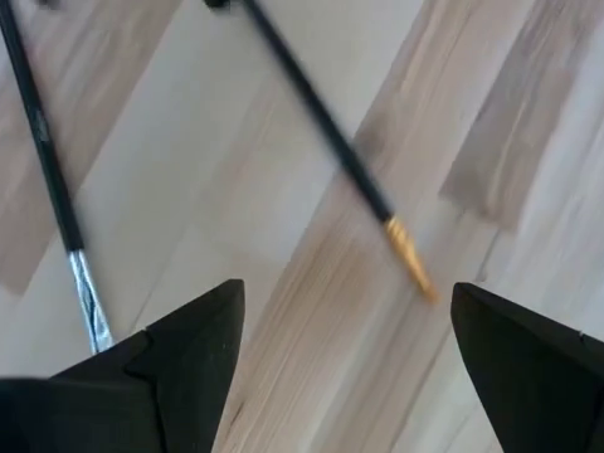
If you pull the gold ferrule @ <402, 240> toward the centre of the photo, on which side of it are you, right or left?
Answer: Left
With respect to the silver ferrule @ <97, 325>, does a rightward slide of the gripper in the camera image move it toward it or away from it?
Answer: Away from it
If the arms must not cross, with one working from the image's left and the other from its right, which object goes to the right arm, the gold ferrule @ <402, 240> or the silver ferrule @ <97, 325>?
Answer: The gold ferrule
